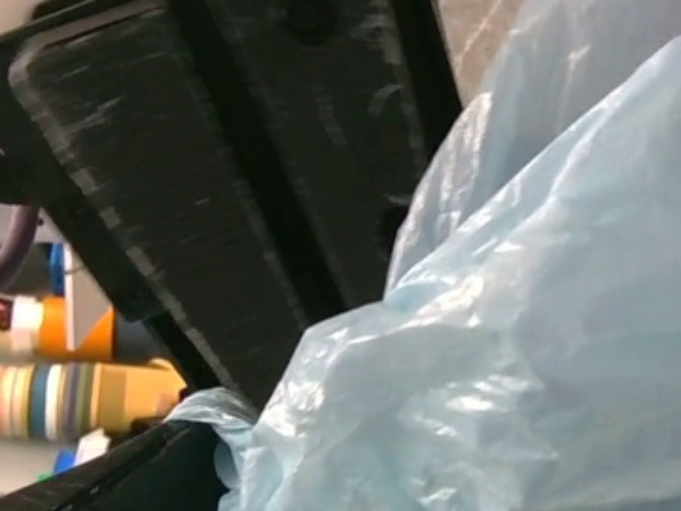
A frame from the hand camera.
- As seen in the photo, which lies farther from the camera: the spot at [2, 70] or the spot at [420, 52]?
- The spot at [420, 52].
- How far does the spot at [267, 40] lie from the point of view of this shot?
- 4.2 inches.
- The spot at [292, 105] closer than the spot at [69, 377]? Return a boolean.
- True
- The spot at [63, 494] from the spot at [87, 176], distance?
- 1.7 inches.
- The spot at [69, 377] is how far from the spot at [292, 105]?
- 102.4 inches.
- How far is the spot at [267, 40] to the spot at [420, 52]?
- 1.7 inches.
